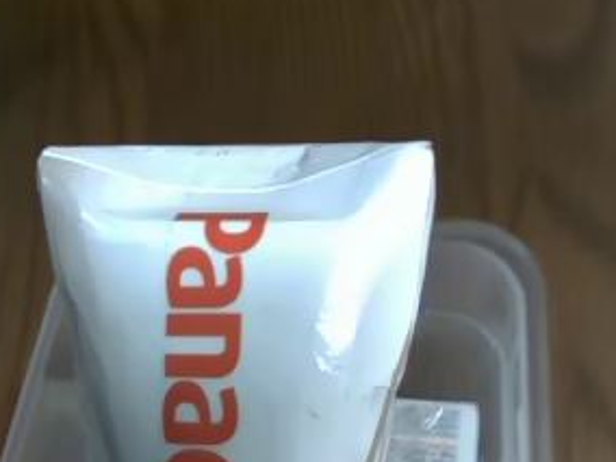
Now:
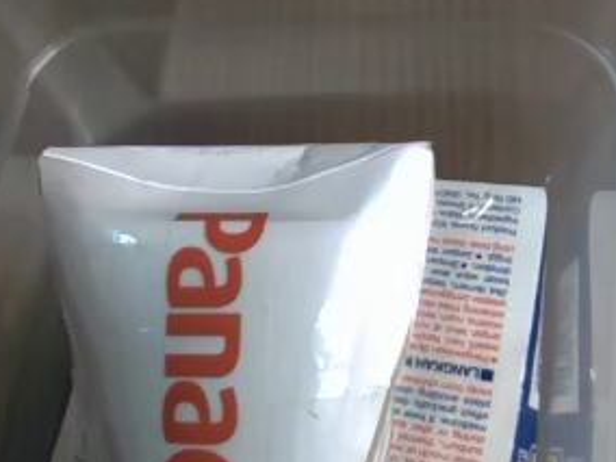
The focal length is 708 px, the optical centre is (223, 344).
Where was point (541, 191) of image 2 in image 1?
[473, 406]
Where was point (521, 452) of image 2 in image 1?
out of view
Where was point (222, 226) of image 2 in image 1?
moved
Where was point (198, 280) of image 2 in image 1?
moved
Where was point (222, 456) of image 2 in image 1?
moved
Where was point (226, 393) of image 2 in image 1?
moved
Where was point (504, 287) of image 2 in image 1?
out of view
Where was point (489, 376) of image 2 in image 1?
out of view
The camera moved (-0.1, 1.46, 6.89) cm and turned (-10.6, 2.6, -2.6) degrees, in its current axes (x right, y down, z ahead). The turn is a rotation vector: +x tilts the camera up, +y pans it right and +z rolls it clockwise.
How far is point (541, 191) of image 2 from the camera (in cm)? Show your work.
Match in image 1: (473, 406)
Lens distortion: small
Without the rotation = (473, 406) rotated by (10.6, -2.6, 2.6) degrees = (437, 285)
Shift in x = 437 - 541 = -104 px
Pixels from centre = 437 - 223 = 214 px
Depth = (focal length × move right - pixels from centre × move ahead) / shift = (708 × (-0.1) - 214 × 6.89) / (-104) = (-70.8 - 1474.46) / (-104) = -1545.26 / (-104) = 14.9 cm
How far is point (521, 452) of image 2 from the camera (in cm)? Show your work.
Match in image 1: out of view, so can't triangulate
Depth by eye ≈ 13.8 cm
